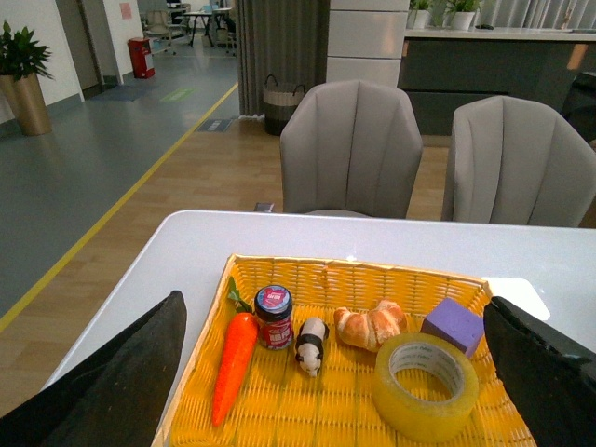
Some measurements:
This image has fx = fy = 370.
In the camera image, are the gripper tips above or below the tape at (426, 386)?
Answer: In the camera image, the gripper tips are above the tape at (426, 386).
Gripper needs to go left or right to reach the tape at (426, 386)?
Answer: The answer is right.
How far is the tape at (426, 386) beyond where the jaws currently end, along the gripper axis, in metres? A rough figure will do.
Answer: Close to 0.22 m.
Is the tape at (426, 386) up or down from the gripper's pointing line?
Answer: Move down.
